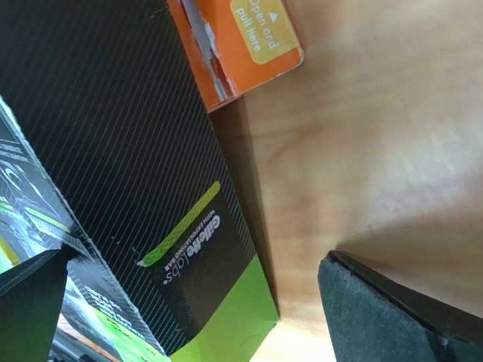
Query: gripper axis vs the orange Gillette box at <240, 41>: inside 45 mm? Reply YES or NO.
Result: NO
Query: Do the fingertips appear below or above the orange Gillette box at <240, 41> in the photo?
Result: below
